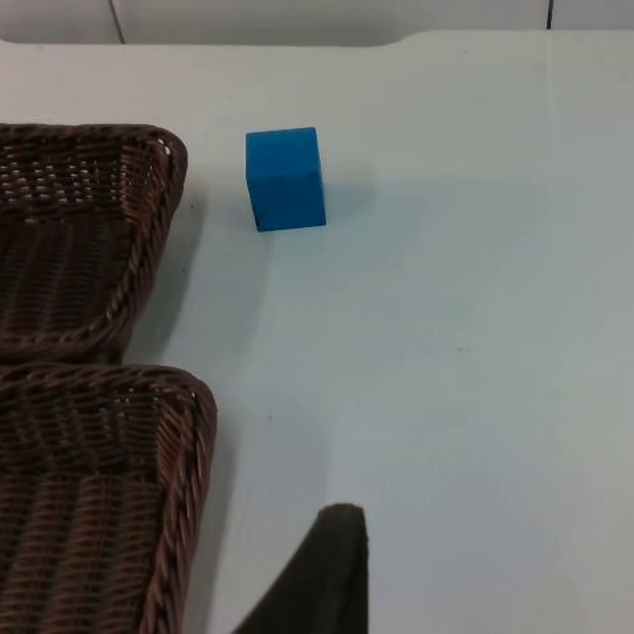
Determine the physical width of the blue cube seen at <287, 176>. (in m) 0.049 metres, roughly.
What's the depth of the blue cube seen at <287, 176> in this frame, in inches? Somewhere near 21.1 inches.
